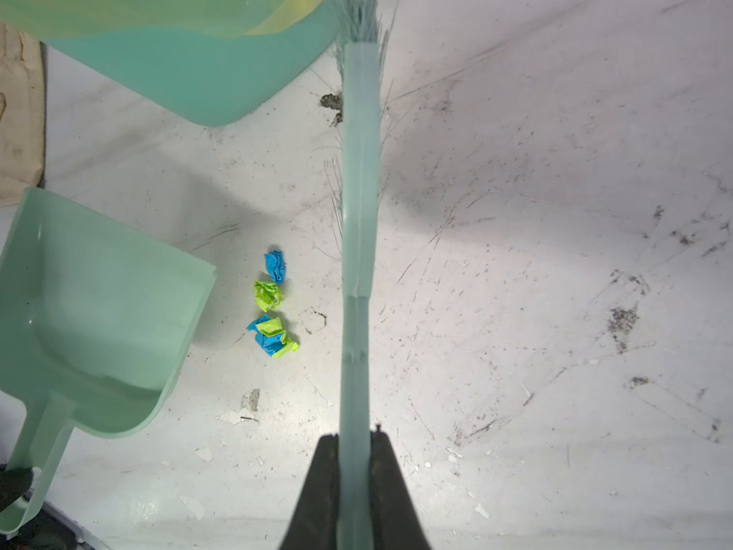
Along the camera's viewing axis, the spot at pixel x=593, y=264 is 0.224m out.
Subtracting the depth of the spot at pixel x=566, y=535 from that of the spot at pixel x=265, y=91 gives 0.046m.
Between the spot at pixel x=528, y=402 and the spot at pixel x=319, y=118, the nearer to the camera turns out to be the spot at pixel x=528, y=402.
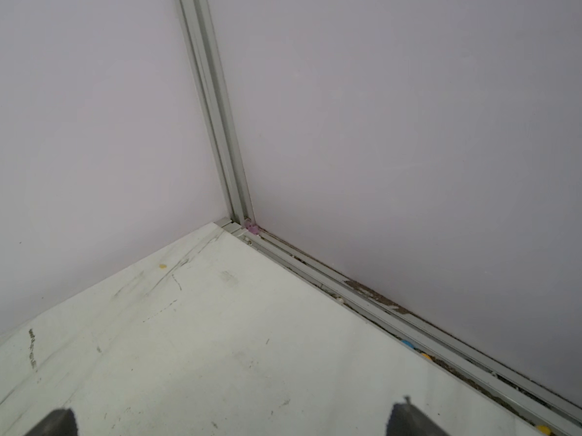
Along the camera's viewing axis, the spot at pixel x=30, y=275 is 0.372m out.
Subtracting the depth of the spot at pixel x=112, y=387 from that of the spot at pixel x=220, y=319 gives 0.059m.
Between the spot at pixel x=462, y=346 and the spot at pixel x=137, y=127, the nearer to the camera turns out to be the spot at pixel x=462, y=346.
